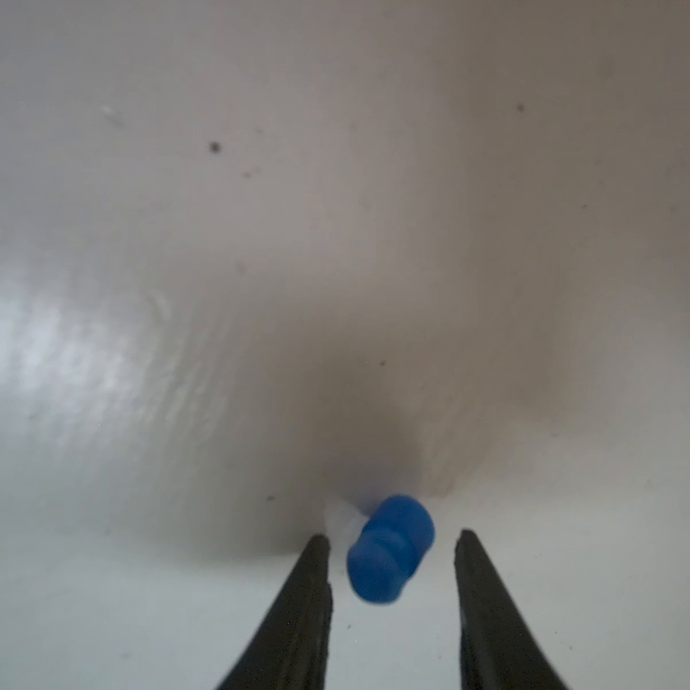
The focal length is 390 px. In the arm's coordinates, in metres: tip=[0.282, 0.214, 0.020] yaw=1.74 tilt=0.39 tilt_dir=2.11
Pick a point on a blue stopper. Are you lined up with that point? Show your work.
Blue stopper: at (386, 554)
Spot straight below the gripper: (387, 558)
Gap right in the image ≈ -0.003 m
Gap up in the image ≈ 0.008 m
Image right, in the arm's axes = (cos(yaw), sin(yaw)) = (cos(1.74), sin(1.74)) = (-0.168, 0.986)
Image up, in the arm's axes = (-sin(yaw), cos(yaw)) = (-0.986, -0.168)
Move = gap right × image right + gap up × image up = -0.003 × (-0.168, 0.986) + 0.008 × (-0.986, -0.168) = (-0.007, -0.004) m
New position = tip + move = (0.282, 0.214) + (-0.007, -0.004) = (0.275, 0.210) m
Length of the move = √((-0.007)² + (-0.004)²) = 0.008 m
Lined up (within 0.02 m)? 0.008 < 0.02, so yes
